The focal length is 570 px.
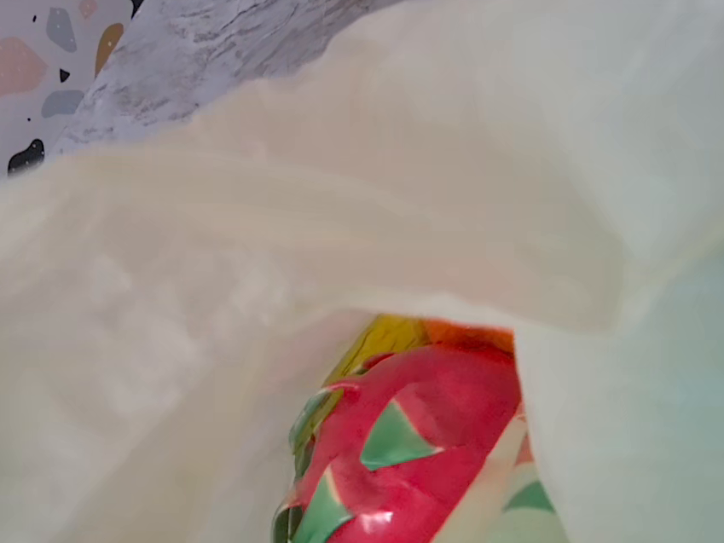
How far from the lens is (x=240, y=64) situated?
47.2 cm

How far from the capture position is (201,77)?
48.6 centimetres

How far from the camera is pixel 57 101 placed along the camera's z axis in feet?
1.970

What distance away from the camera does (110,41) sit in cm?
60.9

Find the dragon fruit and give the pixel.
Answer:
(405, 459)

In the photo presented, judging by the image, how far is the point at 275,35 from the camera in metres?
0.464

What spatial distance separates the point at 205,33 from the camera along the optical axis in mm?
497

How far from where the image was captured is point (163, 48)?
514 mm

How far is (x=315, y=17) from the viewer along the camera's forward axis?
45.1 cm
